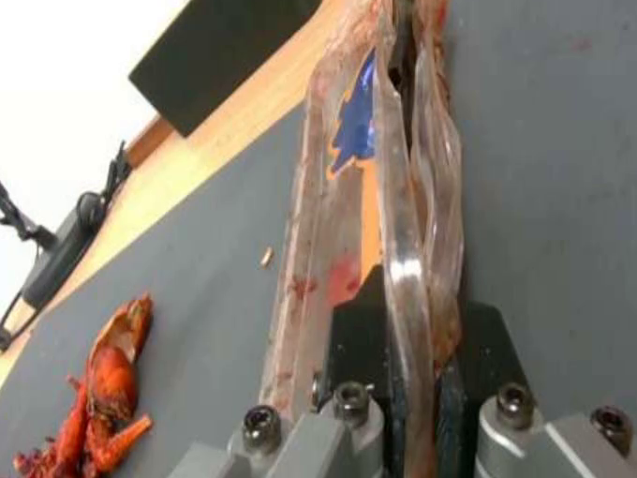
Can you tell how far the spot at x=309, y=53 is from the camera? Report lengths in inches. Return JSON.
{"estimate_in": 16.0}
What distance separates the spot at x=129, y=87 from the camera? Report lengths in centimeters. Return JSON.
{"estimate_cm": 64.7}
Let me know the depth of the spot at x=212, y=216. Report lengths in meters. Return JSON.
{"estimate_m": 0.364}
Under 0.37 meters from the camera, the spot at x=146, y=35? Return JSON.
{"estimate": false}
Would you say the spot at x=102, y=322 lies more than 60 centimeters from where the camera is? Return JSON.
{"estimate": false}
